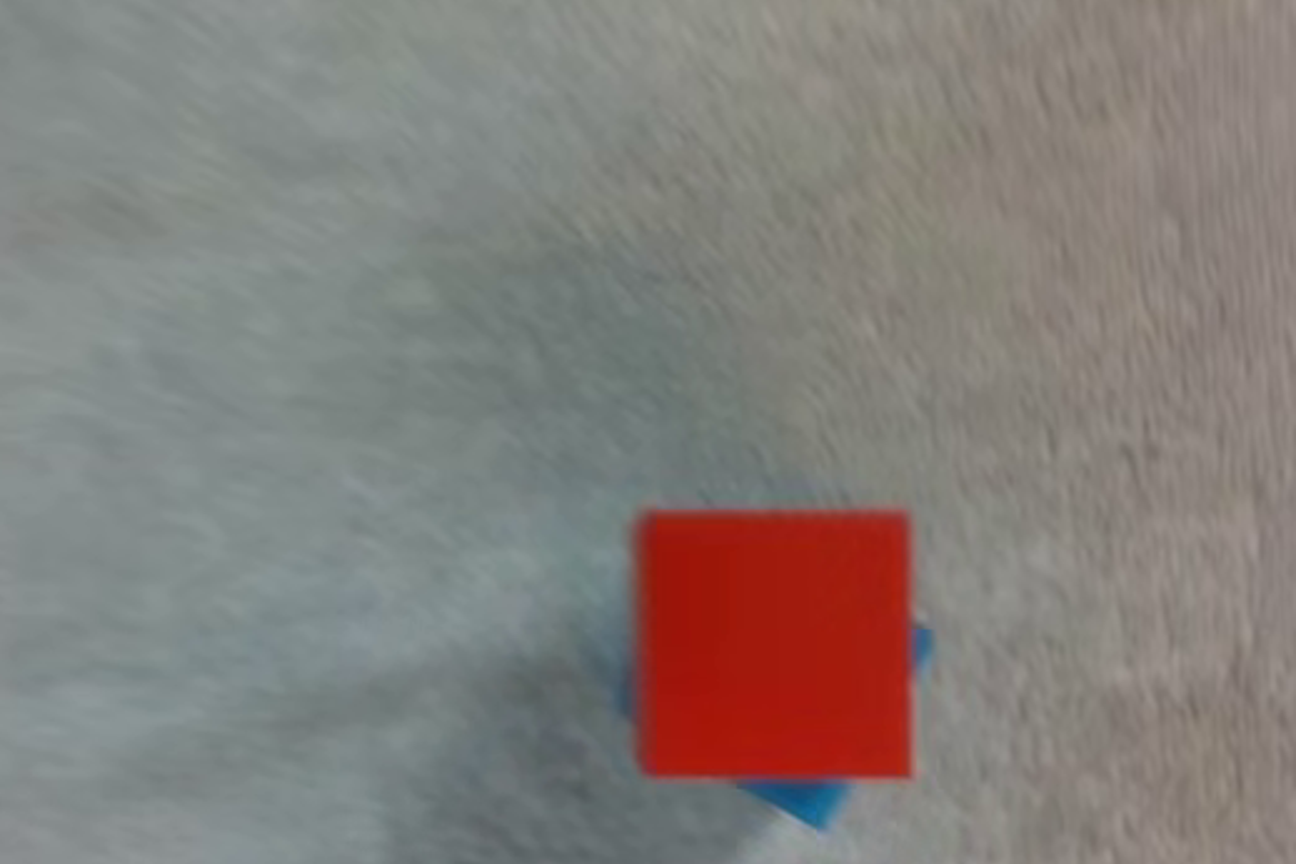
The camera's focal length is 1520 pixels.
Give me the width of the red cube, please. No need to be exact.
Best guess: 4 centimetres.
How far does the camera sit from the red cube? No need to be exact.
Estimated at 22 centimetres.
